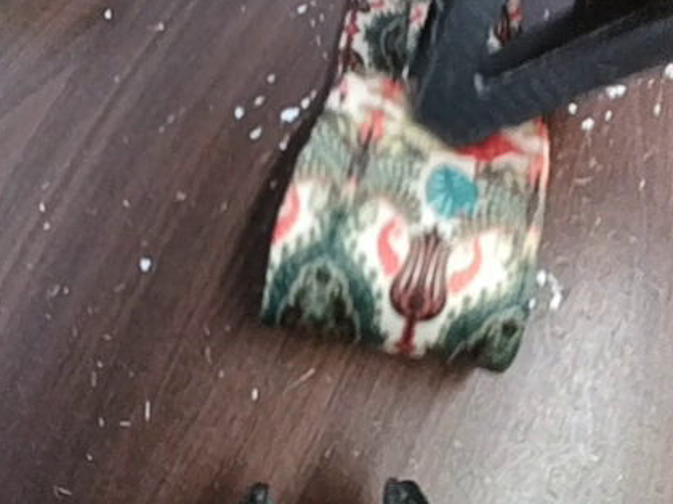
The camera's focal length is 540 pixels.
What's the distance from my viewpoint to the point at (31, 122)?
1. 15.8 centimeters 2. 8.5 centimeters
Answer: 1
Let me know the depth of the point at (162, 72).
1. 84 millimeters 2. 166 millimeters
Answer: 2
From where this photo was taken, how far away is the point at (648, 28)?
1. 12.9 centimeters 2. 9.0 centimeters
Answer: 2
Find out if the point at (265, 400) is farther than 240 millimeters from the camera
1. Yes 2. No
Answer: 2
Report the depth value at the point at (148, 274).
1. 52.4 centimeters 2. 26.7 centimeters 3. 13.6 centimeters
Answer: 3
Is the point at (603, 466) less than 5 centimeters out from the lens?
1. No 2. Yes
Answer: 1
